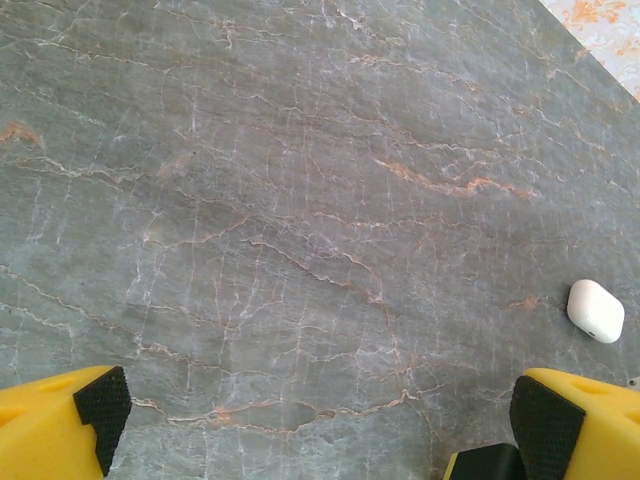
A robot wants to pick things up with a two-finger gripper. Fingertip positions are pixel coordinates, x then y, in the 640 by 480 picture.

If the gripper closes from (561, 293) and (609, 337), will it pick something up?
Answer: Yes

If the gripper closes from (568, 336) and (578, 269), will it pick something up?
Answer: Yes

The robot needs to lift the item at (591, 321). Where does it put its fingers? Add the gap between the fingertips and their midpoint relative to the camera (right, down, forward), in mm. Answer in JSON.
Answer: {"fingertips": [[570, 344], [585, 268]], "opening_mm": 80, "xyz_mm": [241, 59, 357]}

